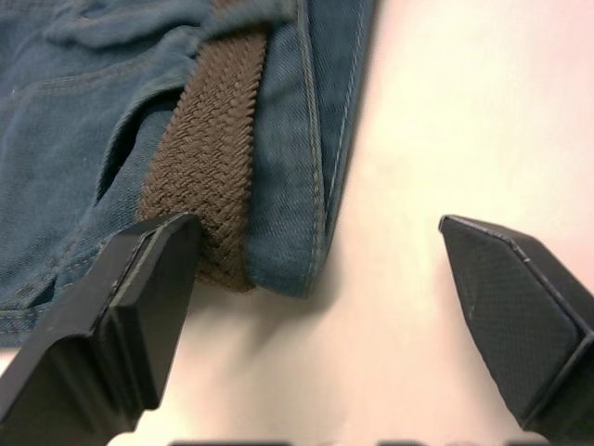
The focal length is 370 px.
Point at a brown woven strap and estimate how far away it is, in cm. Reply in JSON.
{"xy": [199, 174], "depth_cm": 10.5}
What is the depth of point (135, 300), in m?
0.06
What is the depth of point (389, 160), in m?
0.14
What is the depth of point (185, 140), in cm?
11.3
